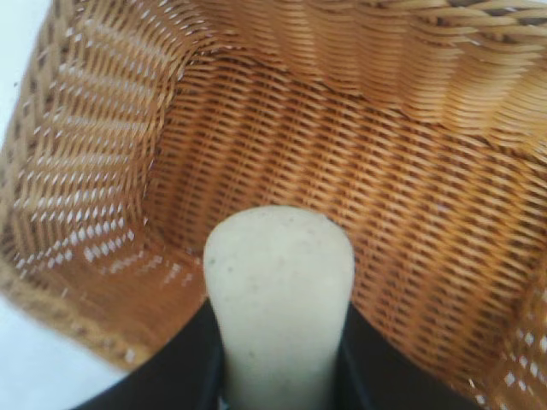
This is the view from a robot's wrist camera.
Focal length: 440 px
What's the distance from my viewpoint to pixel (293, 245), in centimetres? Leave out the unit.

8.9

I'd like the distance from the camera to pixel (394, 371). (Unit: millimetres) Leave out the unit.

76

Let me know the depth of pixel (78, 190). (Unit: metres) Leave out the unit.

0.237

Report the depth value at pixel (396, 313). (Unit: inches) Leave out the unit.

9.0

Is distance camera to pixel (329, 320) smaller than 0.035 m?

No.

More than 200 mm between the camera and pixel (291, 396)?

No.

